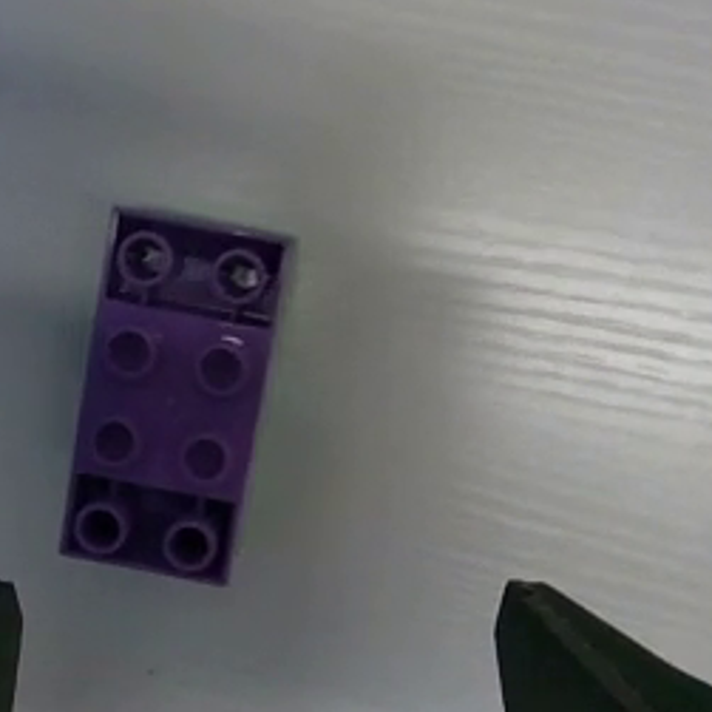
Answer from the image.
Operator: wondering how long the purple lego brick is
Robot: Approximately 6.1 cm
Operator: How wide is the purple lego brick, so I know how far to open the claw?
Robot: Approximately 2.9 cm
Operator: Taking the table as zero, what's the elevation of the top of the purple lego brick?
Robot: Approximately 3.3 cm
